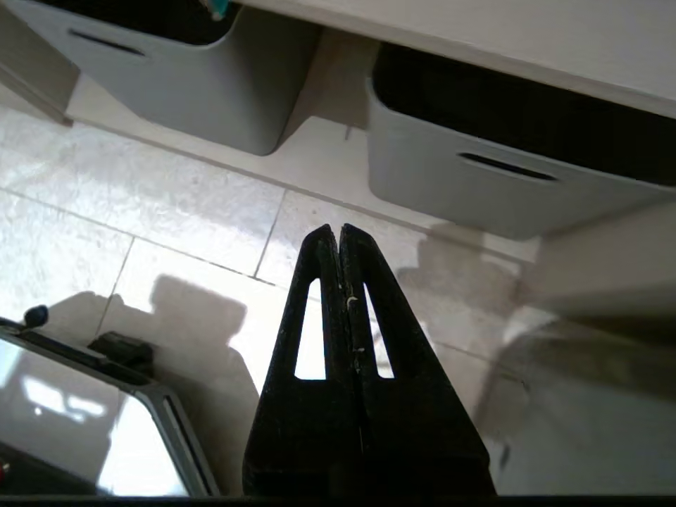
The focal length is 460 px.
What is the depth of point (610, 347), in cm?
41.9
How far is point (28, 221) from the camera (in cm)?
73.8
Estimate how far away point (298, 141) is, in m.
0.675
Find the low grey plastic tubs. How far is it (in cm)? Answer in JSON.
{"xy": [509, 168], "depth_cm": 38.3}
